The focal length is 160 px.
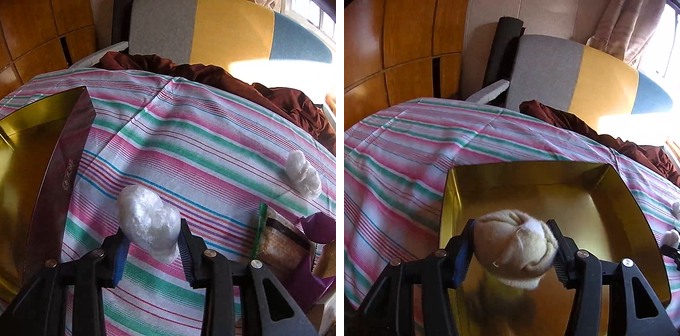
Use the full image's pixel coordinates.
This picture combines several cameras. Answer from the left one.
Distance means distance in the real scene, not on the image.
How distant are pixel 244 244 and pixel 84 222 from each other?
0.536ft

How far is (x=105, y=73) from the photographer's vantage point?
0.323 m

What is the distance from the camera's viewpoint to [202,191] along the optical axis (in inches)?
6.32

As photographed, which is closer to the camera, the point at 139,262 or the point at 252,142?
the point at 139,262

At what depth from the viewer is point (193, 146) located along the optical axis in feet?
0.633

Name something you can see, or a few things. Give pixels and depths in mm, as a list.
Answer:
- striped bedspread (209, 145): 197 mm

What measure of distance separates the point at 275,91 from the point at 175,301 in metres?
0.535

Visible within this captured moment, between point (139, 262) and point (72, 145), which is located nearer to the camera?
point (139, 262)

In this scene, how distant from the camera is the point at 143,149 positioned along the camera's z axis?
0.197m

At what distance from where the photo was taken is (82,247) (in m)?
0.124

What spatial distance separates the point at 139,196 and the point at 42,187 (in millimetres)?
83

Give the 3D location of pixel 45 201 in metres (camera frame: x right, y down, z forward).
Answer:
(-0.101, 0.026, 0.102)

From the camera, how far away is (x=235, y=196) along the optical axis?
16.0 cm

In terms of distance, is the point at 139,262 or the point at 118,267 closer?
the point at 118,267

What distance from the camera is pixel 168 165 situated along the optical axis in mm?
175

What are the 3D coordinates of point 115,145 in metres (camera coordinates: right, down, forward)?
(-0.065, -0.028, 0.189)

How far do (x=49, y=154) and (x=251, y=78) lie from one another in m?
0.846

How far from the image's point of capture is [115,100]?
24.8 cm
